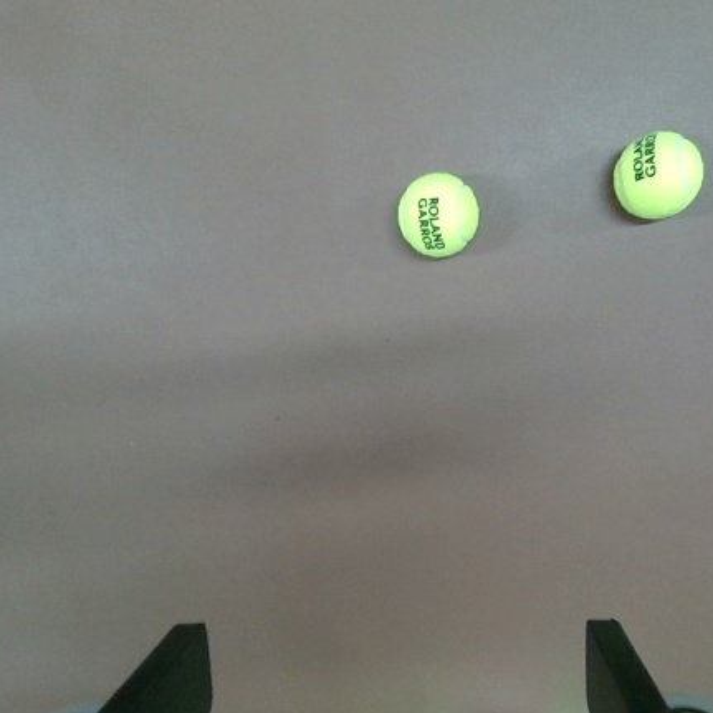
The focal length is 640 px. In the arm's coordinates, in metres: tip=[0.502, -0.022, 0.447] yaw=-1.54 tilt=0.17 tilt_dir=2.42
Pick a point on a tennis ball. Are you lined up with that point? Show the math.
Tennis ball: pixel (659, 172)
Where the gripper would land: (481, 347)
Error right in the image ~ 0.140 m
Error up in the image ~ 0.146 m
Image right, in the arm's axes = (cos(yaw), sin(yaw)) = (cos(-1.54), sin(-1.54)) = (0.031, -1.000)
Image up, in the arm's axes = (-sin(yaw), cos(yaw)) = (1.000, 0.031)
Move = error right * image right + error up * image up = 0.140 * (0.031, -1.000) + 0.146 * (1.000, 0.031) = (0.150, -0.135) m
New position = tip + move = (0.502, -0.022) + (0.150, -0.135) = (0.652, -0.157) m
Distance to move = sqrt(0.150**2 + (-0.135)**2) = 0.202 m
Lined up (within 0.02 m)? 0.202 >= 0.02, so no
